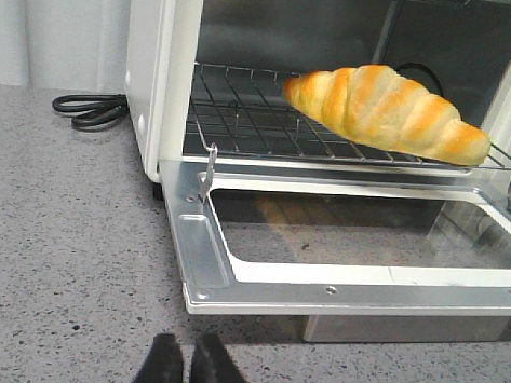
viewer distance to the bread: 37 centimeters
breadth of the bread: 5 centimeters
approx. length of the bread: 15 centimeters
the oven z-depth: 43 centimeters
